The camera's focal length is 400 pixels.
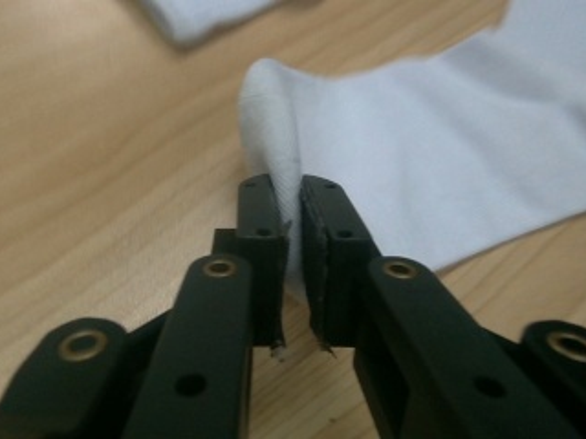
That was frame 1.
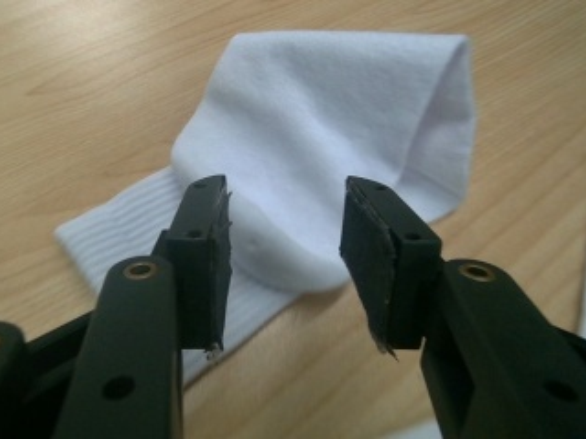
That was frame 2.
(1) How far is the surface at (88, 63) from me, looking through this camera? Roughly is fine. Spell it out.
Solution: Eighteen centimetres
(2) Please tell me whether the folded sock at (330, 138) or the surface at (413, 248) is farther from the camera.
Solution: The folded sock at (330, 138)
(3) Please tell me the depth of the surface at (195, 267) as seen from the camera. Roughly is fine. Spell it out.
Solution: Eight centimetres
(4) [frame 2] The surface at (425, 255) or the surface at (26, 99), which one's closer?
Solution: The surface at (425, 255)
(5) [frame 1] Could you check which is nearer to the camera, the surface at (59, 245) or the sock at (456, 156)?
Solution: The surface at (59, 245)
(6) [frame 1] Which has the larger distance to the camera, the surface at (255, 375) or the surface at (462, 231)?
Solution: The surface at (462, 231)
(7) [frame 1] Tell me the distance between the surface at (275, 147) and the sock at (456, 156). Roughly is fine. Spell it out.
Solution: Eight centimetres
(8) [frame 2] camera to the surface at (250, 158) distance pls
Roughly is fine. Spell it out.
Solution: Sixteen centimetres
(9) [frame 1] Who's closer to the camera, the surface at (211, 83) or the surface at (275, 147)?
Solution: The surface at (275, 147)
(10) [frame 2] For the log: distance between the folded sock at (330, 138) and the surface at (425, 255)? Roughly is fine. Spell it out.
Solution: Nine centimetres
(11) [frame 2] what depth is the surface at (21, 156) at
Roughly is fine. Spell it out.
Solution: Fifteen centimetres
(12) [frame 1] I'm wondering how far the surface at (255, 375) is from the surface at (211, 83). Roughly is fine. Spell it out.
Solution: Eleven centimetres
